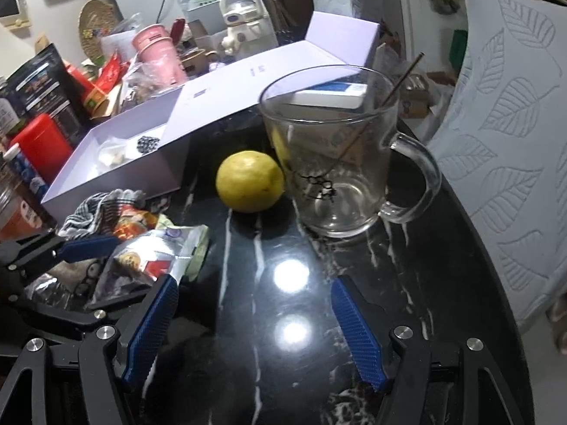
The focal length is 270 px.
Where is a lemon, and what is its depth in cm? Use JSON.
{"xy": [249, 177], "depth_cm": 21.0}
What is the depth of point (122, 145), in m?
0.39
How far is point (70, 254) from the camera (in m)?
0.18
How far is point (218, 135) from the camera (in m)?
0.37
